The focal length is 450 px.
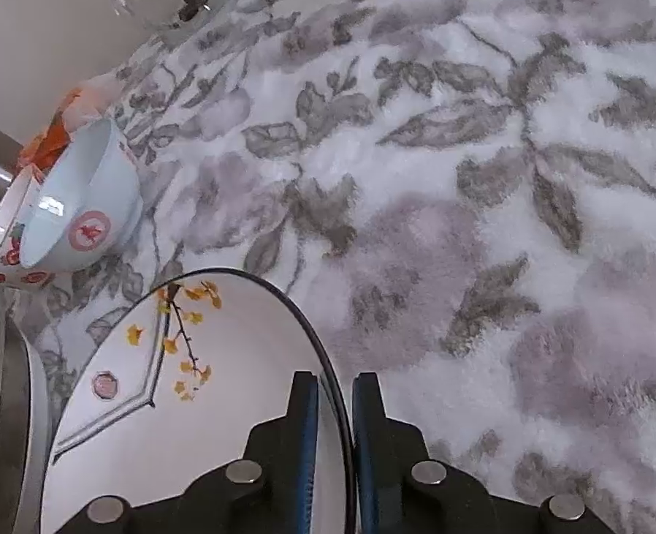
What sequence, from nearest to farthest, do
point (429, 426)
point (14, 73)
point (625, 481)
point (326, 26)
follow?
point (625, 481), point (429, 426), point (326, 26), point (14, 73)

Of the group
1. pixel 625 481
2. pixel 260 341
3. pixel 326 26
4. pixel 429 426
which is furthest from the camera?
pixel 326 26

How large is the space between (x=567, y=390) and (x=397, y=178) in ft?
0.339

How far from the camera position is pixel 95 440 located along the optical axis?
0.628 feet

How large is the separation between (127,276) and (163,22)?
0.280m

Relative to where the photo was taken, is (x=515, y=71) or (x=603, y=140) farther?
(x=515, y=71)

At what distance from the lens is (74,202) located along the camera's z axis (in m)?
0.300

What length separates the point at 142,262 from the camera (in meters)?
0.256

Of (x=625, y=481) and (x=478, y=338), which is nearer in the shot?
(x=625, y=481)

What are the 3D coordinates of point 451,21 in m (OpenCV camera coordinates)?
(0.063, -0.126, 0.200)

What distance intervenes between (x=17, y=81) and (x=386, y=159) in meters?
0.615

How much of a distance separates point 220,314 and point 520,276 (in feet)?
0.360

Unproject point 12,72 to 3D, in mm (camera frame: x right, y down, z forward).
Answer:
(-457, -281, 487)

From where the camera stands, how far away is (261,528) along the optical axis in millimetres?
69

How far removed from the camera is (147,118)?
0.354 metres

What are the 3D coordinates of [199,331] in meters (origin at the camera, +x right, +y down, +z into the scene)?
(-0.052, 0.026, 0.177)

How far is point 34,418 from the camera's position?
0.212m

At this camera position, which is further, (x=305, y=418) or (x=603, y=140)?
(x=603, y=140)

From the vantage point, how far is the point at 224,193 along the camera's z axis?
23.5cm

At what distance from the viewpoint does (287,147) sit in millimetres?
222

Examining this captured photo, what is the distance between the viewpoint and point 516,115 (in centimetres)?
15.7

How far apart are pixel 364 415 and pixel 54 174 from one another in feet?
1.021

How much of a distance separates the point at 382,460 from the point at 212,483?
0.034 m
